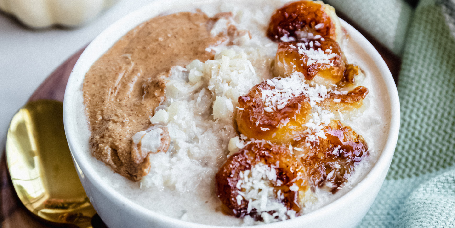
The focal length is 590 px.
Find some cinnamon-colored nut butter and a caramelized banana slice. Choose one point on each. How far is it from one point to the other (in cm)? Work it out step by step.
Cinnamon-colored nut butter: pixel (139, 84), depth ≈ 23.8 cm
Caramelized banana slice: pixel (262, 182), depth ≈ 19.8 cm
Offset across the image ≈ 5.9 cm
Depth offset = 23.8 - 19.8 = 4.0 cm
Distance = sqrt(offset across the image^2 + depth offset^2) = sqrt(5.9^2 + 4.0^2) = 7.1 cm
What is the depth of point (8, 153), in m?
0.26
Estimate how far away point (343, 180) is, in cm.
21.0
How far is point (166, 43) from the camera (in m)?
0.25
